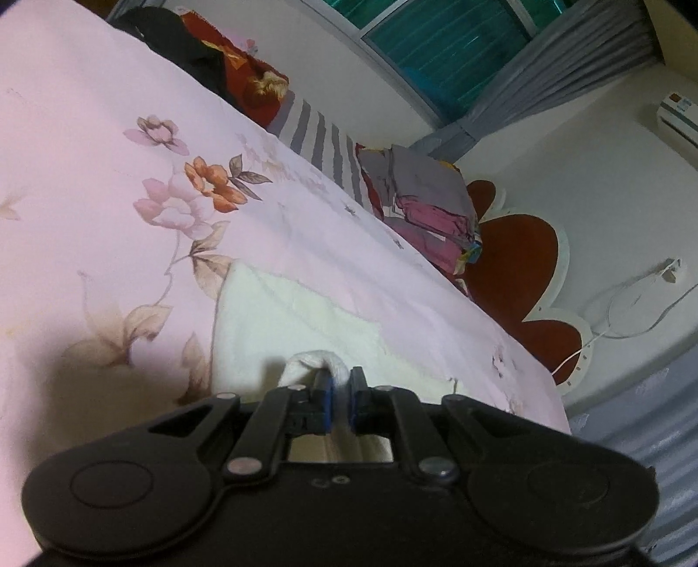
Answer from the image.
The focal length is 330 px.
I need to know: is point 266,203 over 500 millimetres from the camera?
no
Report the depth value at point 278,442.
about 72 millimetres
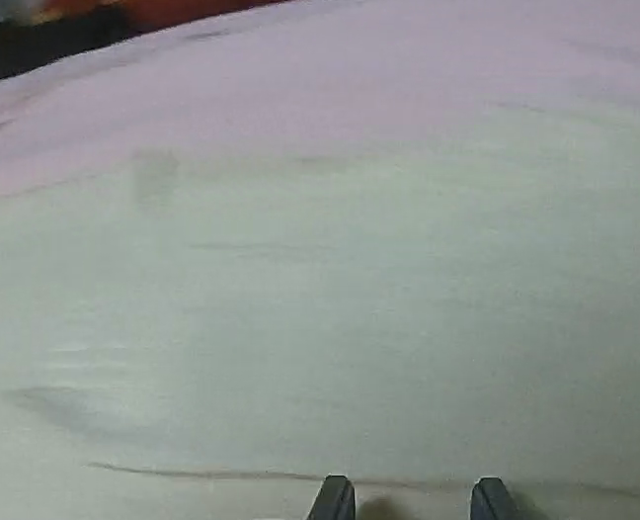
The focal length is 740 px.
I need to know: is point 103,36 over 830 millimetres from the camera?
yes
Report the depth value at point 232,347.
about 218 millimetres
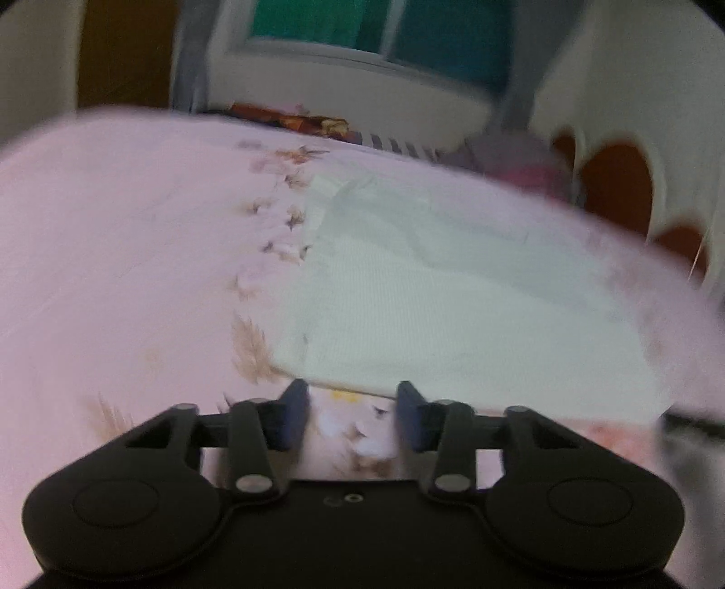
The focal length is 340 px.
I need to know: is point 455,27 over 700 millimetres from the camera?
yes
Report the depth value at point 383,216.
about 336 millimetres
